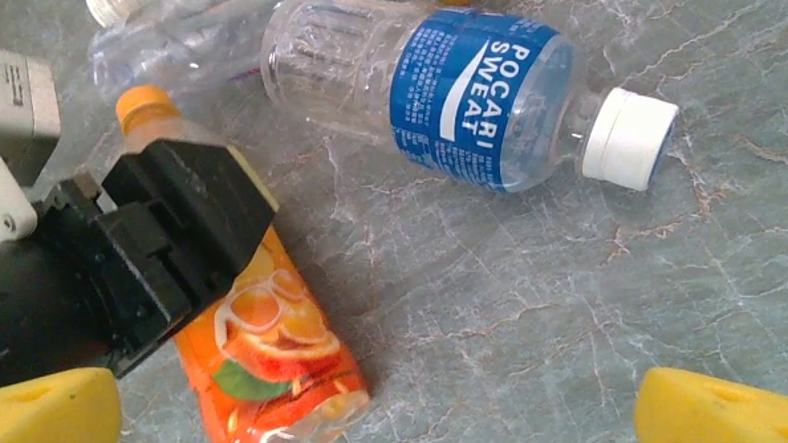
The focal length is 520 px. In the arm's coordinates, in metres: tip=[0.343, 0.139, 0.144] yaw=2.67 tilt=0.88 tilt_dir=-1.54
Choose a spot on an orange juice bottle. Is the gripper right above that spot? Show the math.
Orange juice bottle: pixel (277, 381)
Spot straight below the gripper: (542, 369)
Error right in the picture ≈ -0.081 m
Error up in the picture ≈ -0.003 m
Picture right, in the arm's axes = (cos(yaw), sin(yaw)) = (cos(2.67), sin(2.67)) = (-0.891, 0.454)
Picture up, in the arm's axes = (-sin(yaw), cos(yaw)) = (-0.454, -0.891)
Move = error right × picture right + error up × picture up = -0.081 × (-0.891, 0.454) + (-0.003) × (-0.454, -0.891) = (0.074, -0.034) m
Goal = tip + move = (0.343, 0.139) + (0.074, -0.034) = (0.417, 0.105) m
Distance to move = √(0.074² + (-0.034)²) = 0.081 m
Lined up (within 0.02 m)? 0.081 ≥ 0.02, so no
